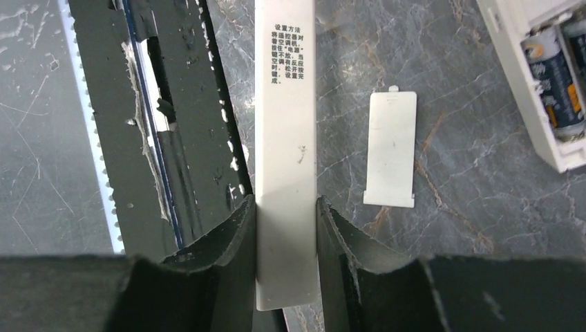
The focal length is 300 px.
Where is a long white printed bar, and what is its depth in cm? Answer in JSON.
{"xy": [287, 287], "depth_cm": 13.0}
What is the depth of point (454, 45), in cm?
15.1
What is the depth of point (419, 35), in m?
0.156
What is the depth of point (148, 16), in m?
0.215
